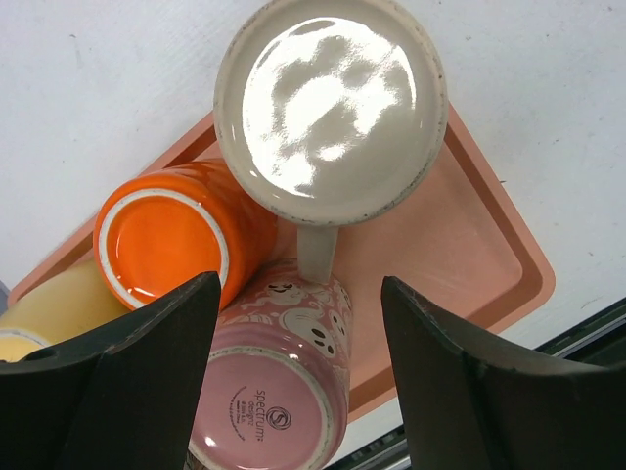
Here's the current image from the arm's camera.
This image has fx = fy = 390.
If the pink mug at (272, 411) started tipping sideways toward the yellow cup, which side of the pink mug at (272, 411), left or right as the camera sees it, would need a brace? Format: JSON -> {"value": "left"}
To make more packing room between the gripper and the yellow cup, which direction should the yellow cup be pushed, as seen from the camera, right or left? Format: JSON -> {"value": "left"}
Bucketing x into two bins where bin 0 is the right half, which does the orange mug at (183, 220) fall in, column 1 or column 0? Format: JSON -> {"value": "column 1"}
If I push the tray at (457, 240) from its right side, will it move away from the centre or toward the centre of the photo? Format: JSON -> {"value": "toward the centre"}
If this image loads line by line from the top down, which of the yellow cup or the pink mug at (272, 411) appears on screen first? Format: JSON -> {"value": "the yellow cup"}
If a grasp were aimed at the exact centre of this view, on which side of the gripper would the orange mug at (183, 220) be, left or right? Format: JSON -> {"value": "left"}
